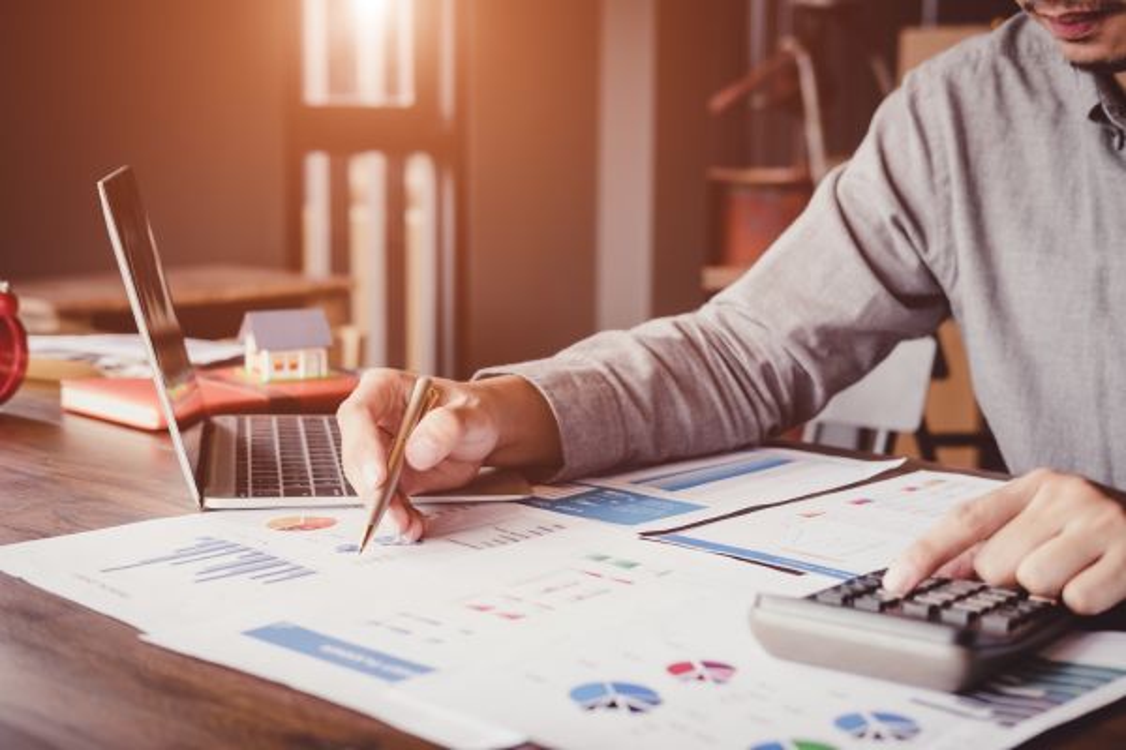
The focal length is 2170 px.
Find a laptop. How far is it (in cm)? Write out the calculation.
Pixel: (214, 437)
Endpoints: (98, 182), (289, 505)
Size in the image = √((289 − 98)² + (505 − 182)²) = 375 px
Physical size ≈ 27.9 cm
Distance = focal length × physical size ÷ size in the image = 2170 × 27.9 ÷ 375 = 161.4 cm
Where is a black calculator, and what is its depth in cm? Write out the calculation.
Pixel: (909, 629)
Endpoints: (751, 629), (1066, 629)
Size in the image = 1066 − 751 = 315 px
Physical size ≈ 17.1 cm
Distance = focal length × physical size ÷ size in the image = 2170 × 17.1 ÷ 315 = 117.8 cm
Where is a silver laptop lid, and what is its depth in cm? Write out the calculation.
Pixel: (154, 317)
Endpoints: (117, 171), (199, 501)
Size in the image = √((199 − 117)² + (501 − 171)²) = 340 px
Physical size ≈ 25.7 cm
Distance = focal length × physical size ÷ size in the image = 2170 × 25.7 ÷ 340 = 164.0 cm
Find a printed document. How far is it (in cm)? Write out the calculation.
Pixel: (837, 524)
Endpoints: (654, 539), (999, 482)
Size in the image = √((999 − 654)² + (539 − 482)²) = 350 px
Physical size ≈ 23.1 cm
Distance = focal length × physical size ÷ size in the image = 2170 × 23.1 ÷ 350 = 143.2 cm
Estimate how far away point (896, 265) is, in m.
1.852
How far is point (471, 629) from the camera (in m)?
1.228
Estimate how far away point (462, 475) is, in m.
1.524
